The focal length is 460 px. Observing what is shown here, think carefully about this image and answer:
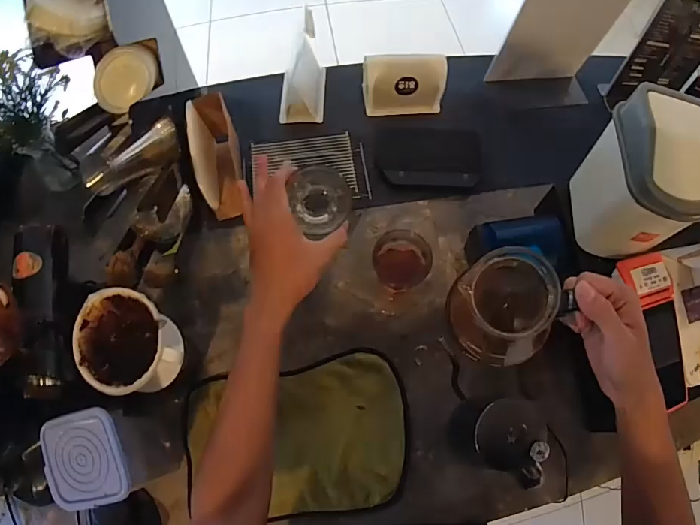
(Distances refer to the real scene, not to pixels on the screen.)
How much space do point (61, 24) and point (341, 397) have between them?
0.570 meters

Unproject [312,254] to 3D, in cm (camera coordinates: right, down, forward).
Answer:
(-4.0, -0.9, 48.5)

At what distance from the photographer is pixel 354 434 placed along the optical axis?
60.4cm

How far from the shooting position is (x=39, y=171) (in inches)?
27.16

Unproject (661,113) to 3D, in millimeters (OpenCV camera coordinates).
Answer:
(336, -156, 396)

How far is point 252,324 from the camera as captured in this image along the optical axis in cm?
46.0

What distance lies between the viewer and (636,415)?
1.127ft

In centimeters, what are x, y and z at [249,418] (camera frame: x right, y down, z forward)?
(-9.5, 14.9, 41.7)

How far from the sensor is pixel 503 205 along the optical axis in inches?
28.14

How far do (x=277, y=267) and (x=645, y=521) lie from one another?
46.8 centimetres

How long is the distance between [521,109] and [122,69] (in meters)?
0.685

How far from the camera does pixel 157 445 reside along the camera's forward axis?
58.0cm

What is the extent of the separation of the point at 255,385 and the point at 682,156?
0.509 meters

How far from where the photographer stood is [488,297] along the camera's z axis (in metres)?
0.499

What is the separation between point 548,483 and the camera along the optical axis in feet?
1.882

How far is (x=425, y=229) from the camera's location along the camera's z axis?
69.8 cm
